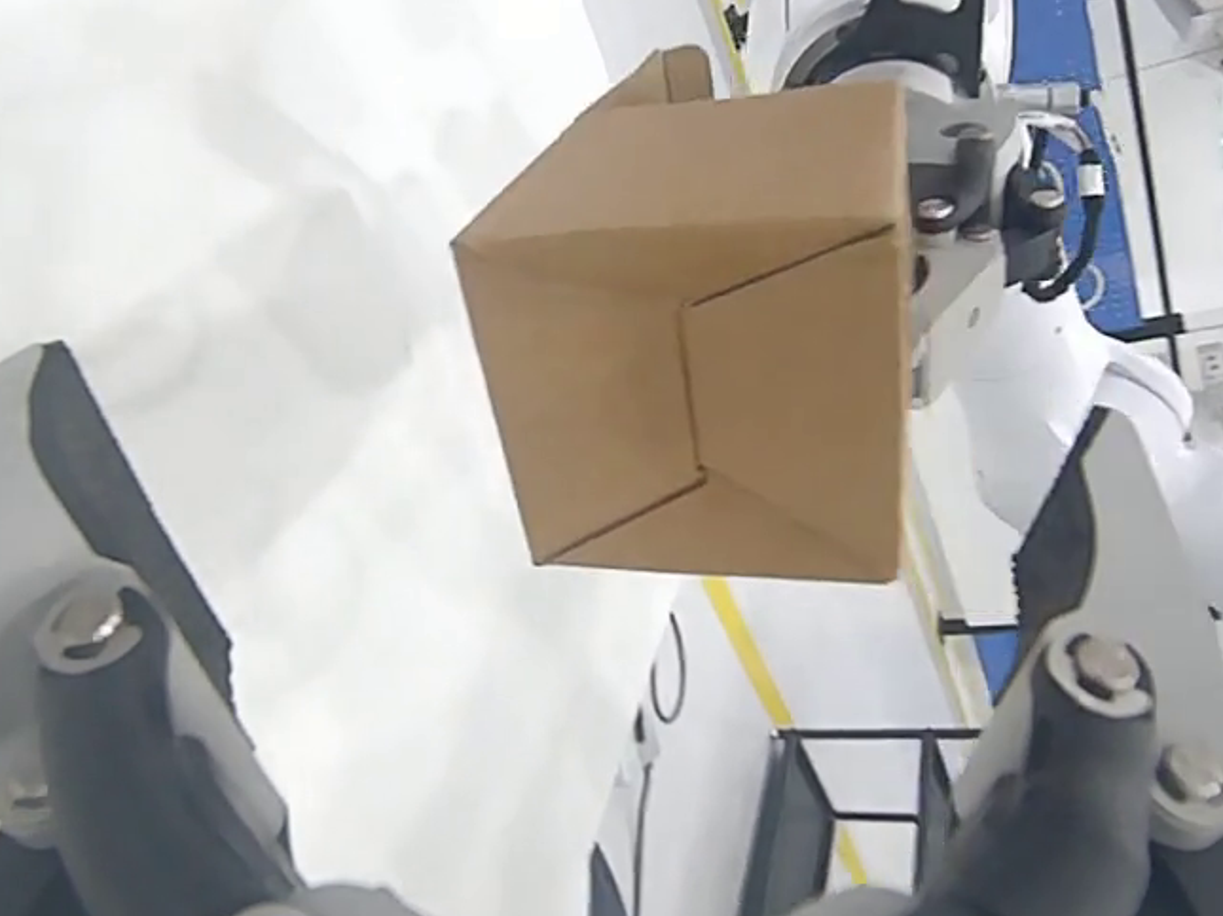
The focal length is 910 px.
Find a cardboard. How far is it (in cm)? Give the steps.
Pixel: (691, 291)
Endpoints: (466, 302), (909, 321)
Span in pixels = √((909 - 466)² + (321 - 302)²) = 443 px
Real span ≈ 7.9 cm
Depth = focal length · real span / span in pixels = 910 · 7.9 / 443 = 16.2 cm
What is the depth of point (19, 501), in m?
0.08
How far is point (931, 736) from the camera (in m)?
2.13
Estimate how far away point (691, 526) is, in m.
0.18
